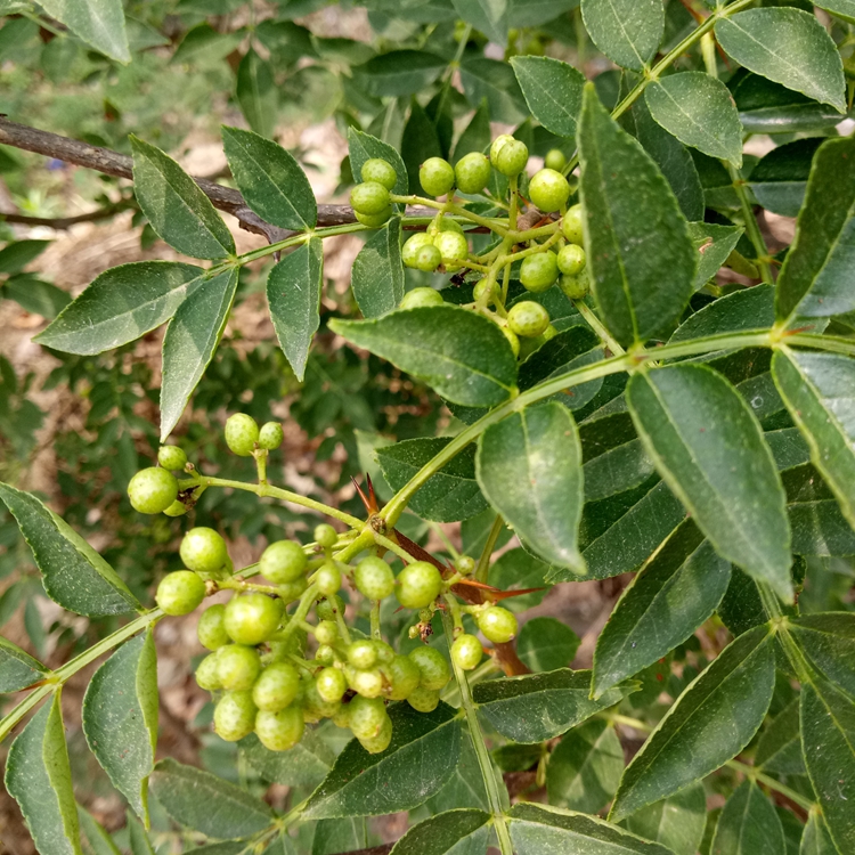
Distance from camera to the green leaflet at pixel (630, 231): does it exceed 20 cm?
no
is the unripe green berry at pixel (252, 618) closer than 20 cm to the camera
yes
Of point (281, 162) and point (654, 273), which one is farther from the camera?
point (281, 162)
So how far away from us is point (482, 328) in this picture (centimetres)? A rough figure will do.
roughly 10 cm
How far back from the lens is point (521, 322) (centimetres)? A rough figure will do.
roughly 11 cm
